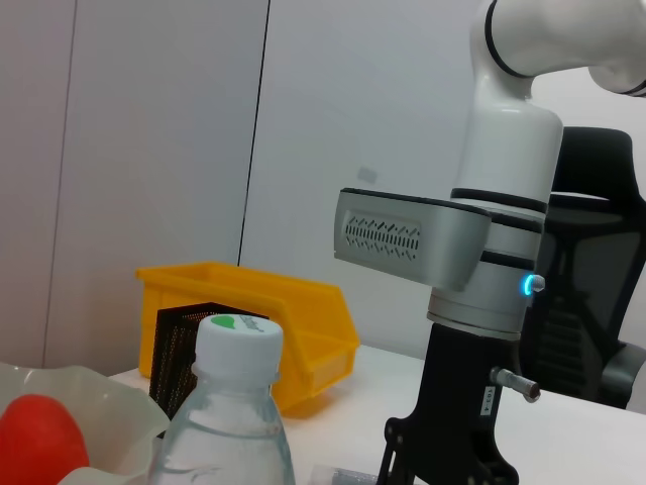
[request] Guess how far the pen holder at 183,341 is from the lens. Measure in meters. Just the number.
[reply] 0.513
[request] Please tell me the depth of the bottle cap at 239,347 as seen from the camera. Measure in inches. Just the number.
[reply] 8.6
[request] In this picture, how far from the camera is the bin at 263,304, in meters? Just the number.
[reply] 0.591
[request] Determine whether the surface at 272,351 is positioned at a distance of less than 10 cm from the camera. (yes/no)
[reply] no
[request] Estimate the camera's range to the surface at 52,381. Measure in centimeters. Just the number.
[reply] 50.1
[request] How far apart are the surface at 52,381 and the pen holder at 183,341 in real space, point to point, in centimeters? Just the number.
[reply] 10.7
